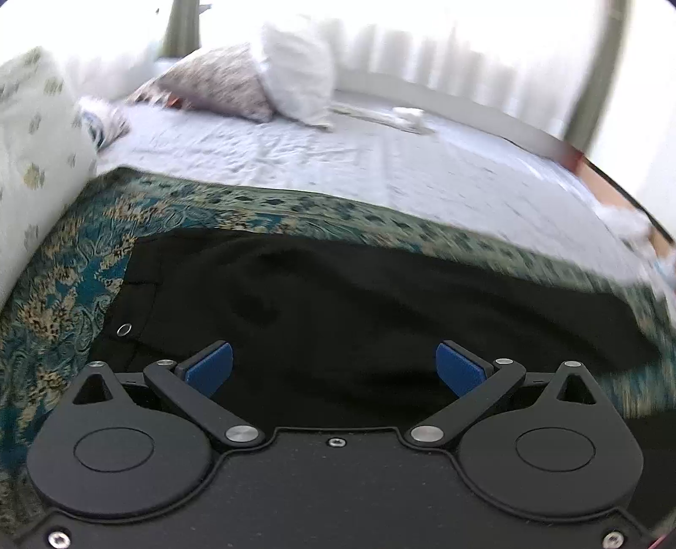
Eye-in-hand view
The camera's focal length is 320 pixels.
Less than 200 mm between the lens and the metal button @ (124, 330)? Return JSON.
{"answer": false}
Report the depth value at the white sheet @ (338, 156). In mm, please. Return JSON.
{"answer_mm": 751}
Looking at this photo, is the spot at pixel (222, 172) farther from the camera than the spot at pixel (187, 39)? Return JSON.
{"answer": false}
